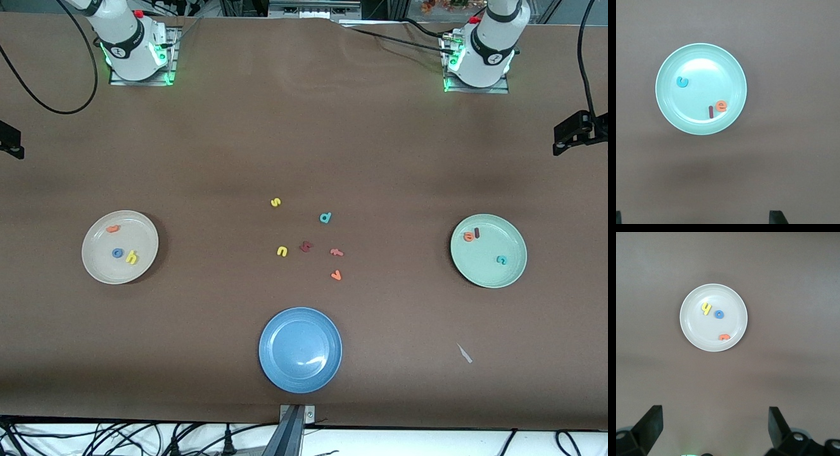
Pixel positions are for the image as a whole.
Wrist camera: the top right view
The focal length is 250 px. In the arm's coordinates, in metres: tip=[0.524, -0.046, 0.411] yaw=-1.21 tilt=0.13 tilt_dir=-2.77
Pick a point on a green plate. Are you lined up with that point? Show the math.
Green plate: pixel (698, 63)
Where the gripper would land: (706, 110)
Offset right in the picture ≈ -0.017 m
Offset up in the picture ≈ 0.103 m
Picture right, in the arm's axes = (cos(yaw), sin(yaw)) = (cos(-1.21), sin(-1.21)) = (0.353, -0.936)
Picture up, in the arm's axes = (-sin(yaw), cos(yaw)) = (0.936, 0.353)
Move = offset right · picture right + offset up · picture up = -0.017 · (0.353, -0.936) + 0.103 · (0.936, 0.353) = (0.090, 0.052) m
Target = tip + move = (0.524, -0.046) + (0.090, 0.052) = (0.614, 0.006) m
Length of the move = √(0.090² + 0.052²) = 0.104 m
Lined up (within 0.02 m)? 0.104 ≥ 0.02, so no
